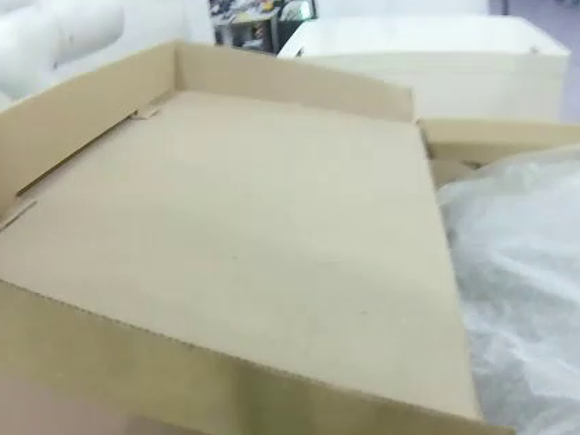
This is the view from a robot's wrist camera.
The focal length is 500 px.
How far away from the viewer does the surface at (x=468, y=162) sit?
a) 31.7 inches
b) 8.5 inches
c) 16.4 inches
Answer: c
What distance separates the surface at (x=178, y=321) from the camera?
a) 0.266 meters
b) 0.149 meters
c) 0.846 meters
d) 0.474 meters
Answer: b
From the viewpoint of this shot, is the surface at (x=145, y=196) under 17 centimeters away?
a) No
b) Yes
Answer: a
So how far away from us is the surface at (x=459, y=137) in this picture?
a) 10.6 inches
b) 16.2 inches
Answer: b
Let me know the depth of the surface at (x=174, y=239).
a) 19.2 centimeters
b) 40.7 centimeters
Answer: a
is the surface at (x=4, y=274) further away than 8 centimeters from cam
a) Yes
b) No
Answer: a
